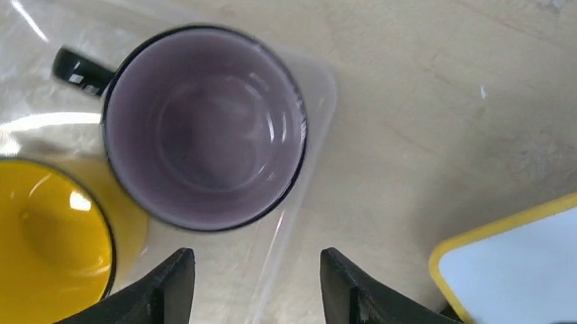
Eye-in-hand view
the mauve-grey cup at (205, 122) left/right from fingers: 3.3 cm left
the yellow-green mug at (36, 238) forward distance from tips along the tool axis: 6.5 cm
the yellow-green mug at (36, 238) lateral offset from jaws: 14.3 cm left
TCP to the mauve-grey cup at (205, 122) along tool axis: 11.9 cm
